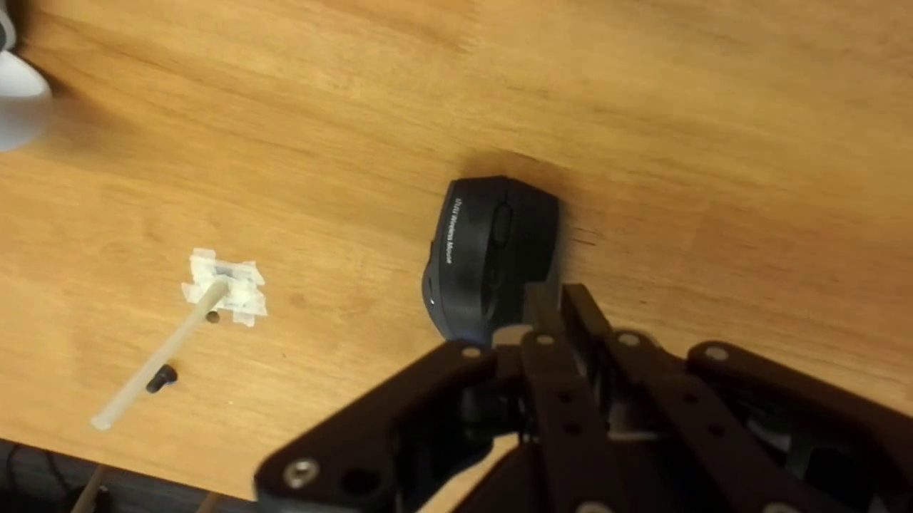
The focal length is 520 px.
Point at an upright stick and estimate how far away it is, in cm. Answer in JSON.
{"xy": [161, 353], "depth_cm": 25.1}
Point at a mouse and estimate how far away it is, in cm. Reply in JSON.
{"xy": [486, 256], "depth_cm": 24.2}
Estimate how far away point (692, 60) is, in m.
0.22
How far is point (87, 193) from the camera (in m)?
0.28
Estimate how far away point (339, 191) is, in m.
0.27
